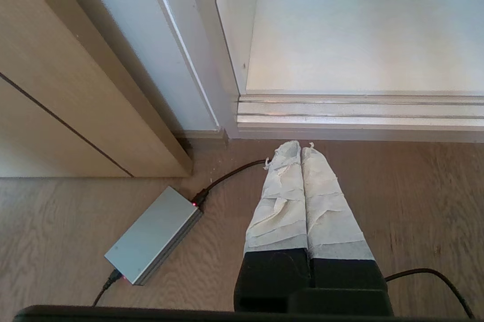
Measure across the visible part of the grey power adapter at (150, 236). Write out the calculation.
Physical size ≈ 11.3 cm
Edge pixels: (134, 222), (170, 253)
Size in the image = √((170 - 134)² + (253 - 222)²) = 48 px
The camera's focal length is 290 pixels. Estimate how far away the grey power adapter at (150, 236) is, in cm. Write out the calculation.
Depth = focal length · physical size / size in the image = 290 · 11.3 / 48 = 68.3 cm
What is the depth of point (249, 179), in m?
0.772
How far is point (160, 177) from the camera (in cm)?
78.4
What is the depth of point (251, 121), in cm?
77.1
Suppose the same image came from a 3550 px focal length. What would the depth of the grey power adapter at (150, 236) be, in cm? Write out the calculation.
Depth = focal length · physical size / size in the image = 3550 · 11.3 / 48 = 835.7 cm
